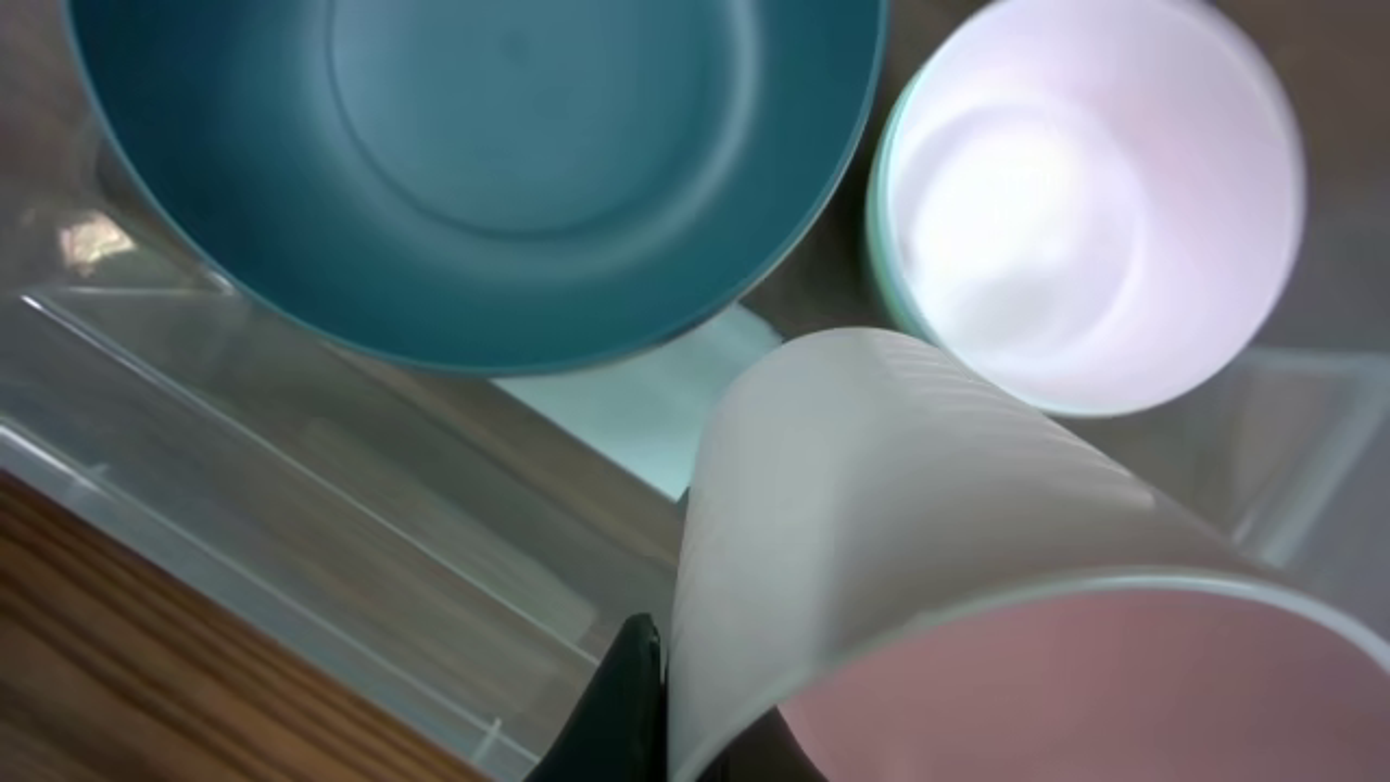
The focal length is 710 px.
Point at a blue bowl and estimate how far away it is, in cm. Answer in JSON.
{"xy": [500, 181], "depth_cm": 22.5}
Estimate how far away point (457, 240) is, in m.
0.22
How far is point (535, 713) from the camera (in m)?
0.25
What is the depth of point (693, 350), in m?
0.25
